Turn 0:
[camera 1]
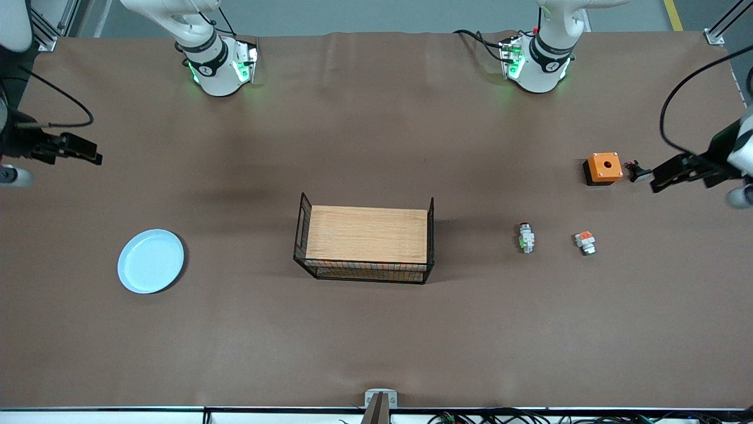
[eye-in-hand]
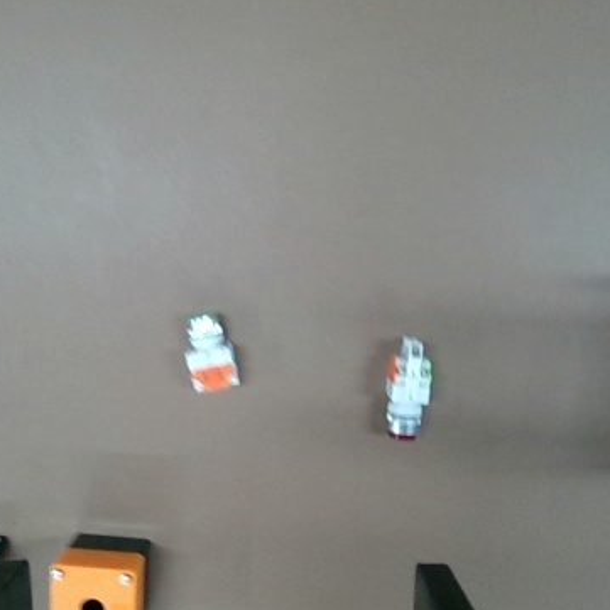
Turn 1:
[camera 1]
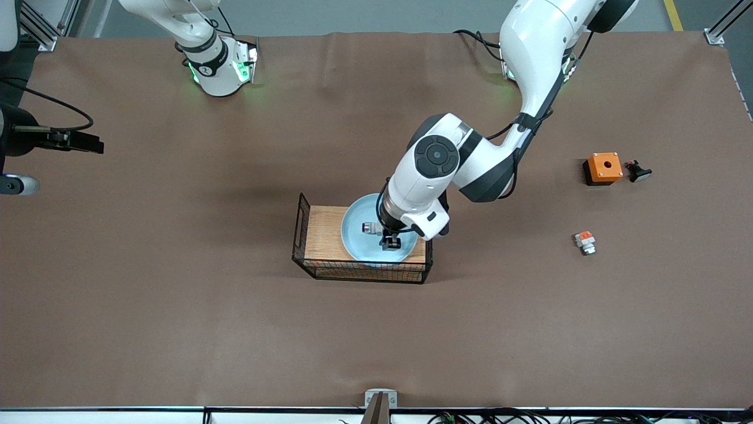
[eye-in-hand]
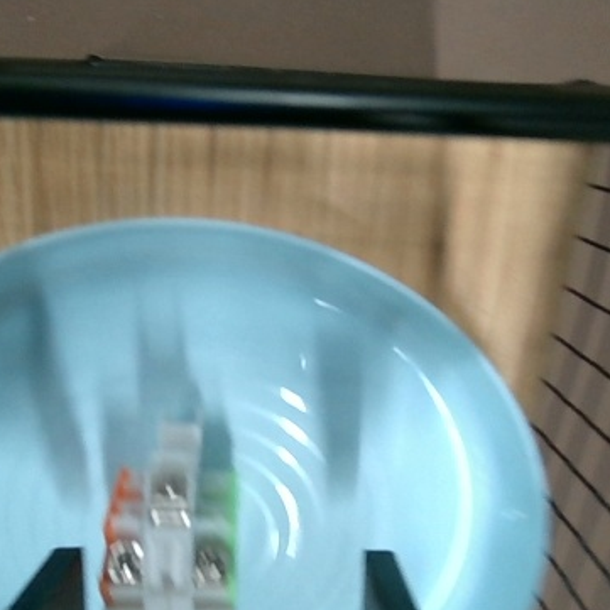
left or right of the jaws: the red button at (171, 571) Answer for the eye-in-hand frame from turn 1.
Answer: I'd say left.
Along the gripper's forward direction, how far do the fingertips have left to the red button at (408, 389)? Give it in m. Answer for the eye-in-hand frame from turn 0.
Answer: 0.373 m ahead.
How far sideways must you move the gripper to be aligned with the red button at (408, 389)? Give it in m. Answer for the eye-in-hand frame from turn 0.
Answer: 0.127 m to the right, approximately.
